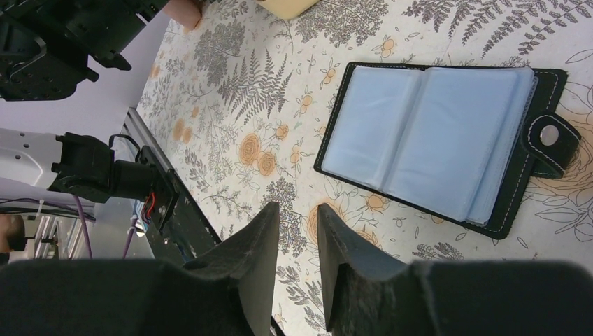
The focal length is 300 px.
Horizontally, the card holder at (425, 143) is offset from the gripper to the right.
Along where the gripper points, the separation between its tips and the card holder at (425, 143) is 67 mm.
